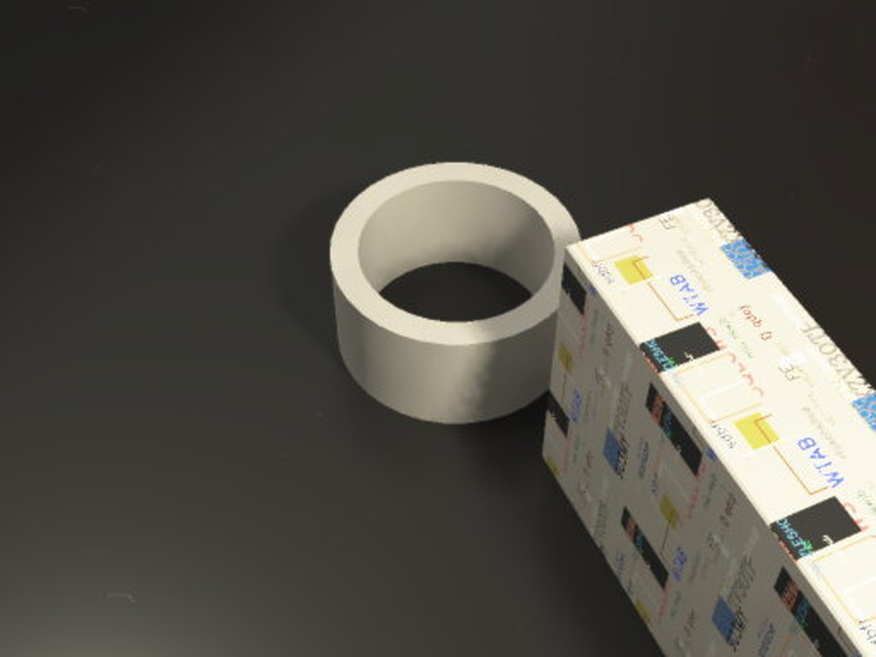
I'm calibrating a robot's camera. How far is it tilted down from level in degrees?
approximately 50°
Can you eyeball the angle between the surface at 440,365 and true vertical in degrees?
approximately 0°
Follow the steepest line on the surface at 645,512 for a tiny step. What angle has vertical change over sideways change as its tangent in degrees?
approximately 90°
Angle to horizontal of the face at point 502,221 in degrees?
approximately 90°
